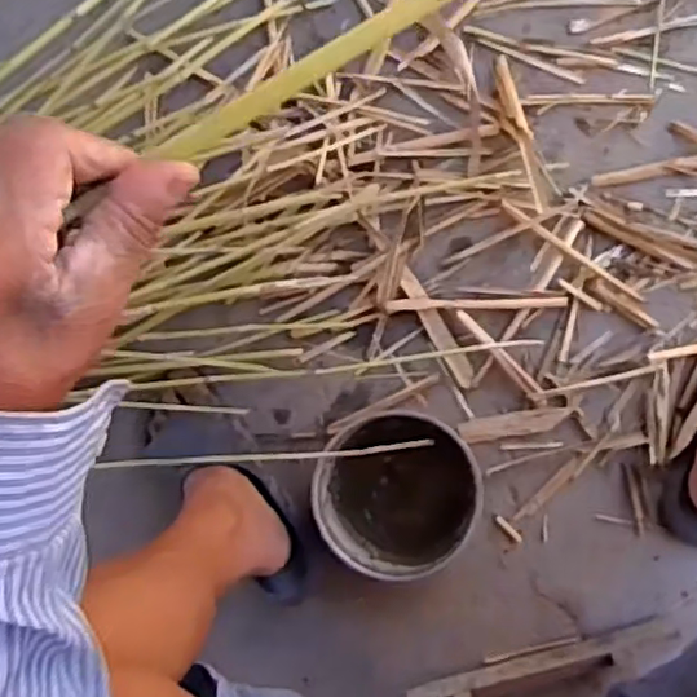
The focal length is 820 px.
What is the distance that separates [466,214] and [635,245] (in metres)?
0.173

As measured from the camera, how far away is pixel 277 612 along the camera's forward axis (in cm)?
87.5

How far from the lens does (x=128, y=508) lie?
0.875 m

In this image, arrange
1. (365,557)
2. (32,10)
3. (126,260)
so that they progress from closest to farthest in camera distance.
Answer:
(126,260), (365,557), (32,10)

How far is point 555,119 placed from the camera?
823 mm

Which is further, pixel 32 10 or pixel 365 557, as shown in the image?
pixel 32 10

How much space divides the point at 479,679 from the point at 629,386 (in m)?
0.342

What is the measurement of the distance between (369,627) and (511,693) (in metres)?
0.166

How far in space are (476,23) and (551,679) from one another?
0.676 m

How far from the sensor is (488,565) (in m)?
0.833

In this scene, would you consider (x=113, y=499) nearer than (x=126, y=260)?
No

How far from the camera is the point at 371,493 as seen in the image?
33.08 inches

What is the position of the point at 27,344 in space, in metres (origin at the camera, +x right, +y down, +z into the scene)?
(-0.108, 0.000, 0.297)

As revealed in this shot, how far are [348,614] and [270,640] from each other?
3.56 inches

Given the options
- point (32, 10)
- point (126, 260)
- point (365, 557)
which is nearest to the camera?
point (126, 260)

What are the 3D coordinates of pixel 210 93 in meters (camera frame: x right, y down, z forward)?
(-0.125, -0.237, 0.808)

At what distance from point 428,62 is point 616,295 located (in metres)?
0.301

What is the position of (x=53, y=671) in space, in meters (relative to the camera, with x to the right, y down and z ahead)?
(-0.118, 0.132, 0.342)

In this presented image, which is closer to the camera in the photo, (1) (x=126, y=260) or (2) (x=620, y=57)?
(1) (x=126, y=260)

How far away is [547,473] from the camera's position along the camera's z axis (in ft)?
2.689

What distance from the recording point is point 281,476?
855mm

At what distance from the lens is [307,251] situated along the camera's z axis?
85.7 centimetres

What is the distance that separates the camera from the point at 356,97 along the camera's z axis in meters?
0.847
